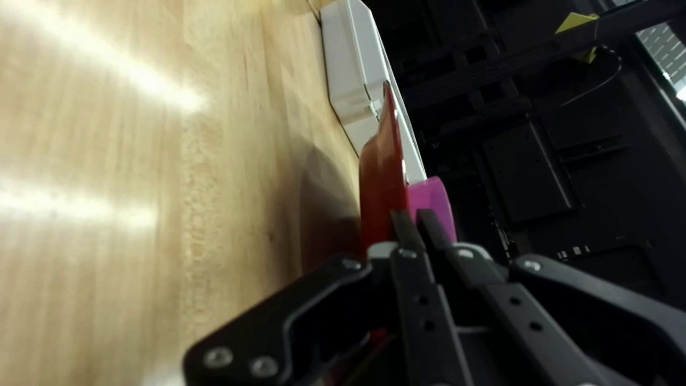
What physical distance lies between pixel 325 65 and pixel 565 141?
3.014 feet

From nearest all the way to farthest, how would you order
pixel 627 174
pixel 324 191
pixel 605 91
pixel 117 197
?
pixel 117 197 → pixel 324 191 → pixel 627 174 → pixel 605 91

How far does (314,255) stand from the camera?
0.232 metres

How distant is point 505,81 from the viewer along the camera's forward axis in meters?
1.204

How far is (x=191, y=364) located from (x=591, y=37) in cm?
133.4

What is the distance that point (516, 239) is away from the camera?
3.446 ft

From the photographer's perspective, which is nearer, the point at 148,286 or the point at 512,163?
the point at 148,286

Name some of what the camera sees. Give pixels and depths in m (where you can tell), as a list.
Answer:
- red plate [379,183]
- wooden table [225,160]: 0.164 m

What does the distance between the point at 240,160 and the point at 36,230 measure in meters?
0.100

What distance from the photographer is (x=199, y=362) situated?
0.259 ft

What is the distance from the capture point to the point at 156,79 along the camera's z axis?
134 mm

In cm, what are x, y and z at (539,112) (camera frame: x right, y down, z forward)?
(58.1, -23.9, 116.5)

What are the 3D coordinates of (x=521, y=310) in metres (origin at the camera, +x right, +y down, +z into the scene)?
(0.042, 0.028, 0.092)

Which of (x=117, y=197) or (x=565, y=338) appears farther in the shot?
(x=117, y=197)

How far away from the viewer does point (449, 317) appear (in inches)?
3.53

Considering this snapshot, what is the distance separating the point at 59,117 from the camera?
94 mm

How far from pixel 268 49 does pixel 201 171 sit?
0.151 metres

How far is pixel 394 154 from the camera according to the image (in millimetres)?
194
